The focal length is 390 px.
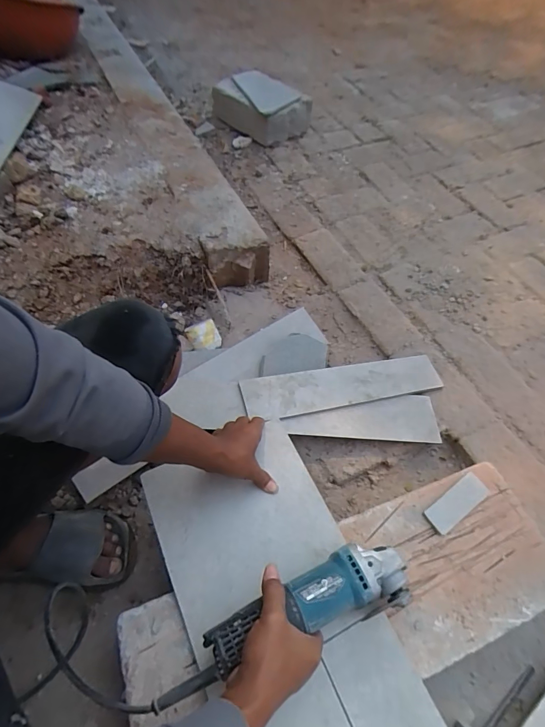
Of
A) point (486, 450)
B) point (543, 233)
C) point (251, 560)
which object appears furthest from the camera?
point (543, 233)

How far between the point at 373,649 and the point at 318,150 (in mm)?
1383

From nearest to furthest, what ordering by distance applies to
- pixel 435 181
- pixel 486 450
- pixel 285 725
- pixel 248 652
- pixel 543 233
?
pixel 248 652
pixel 285 725
pixel 486 450
pixel 543 233
pixel 435 181

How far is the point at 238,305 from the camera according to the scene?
0.912 meters

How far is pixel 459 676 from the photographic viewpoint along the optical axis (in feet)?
1.798

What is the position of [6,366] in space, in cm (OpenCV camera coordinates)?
(-19.2, 0.2, 27.9)

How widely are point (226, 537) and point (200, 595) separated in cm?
7.6

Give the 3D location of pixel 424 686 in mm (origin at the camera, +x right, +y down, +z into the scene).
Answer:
(181, 386, 461)

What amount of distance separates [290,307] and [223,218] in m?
0.260

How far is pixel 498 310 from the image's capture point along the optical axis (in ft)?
3.009

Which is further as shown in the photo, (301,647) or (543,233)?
(543,233)

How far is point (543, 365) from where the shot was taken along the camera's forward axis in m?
0.831

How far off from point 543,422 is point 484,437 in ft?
0.428

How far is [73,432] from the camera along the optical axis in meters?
0.352

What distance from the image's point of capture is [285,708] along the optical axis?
43.1 cm

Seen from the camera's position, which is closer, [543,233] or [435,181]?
[543,233]

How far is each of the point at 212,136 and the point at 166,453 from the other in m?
1.329

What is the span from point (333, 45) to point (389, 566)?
104.25 inches

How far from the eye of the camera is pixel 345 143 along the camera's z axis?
4.532 ft

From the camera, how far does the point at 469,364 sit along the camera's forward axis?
32.09 inches

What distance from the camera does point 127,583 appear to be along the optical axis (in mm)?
595

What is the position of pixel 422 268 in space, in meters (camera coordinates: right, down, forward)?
(0.382, -0.242, 0.986)

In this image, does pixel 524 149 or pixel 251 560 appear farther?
pixel 524 149
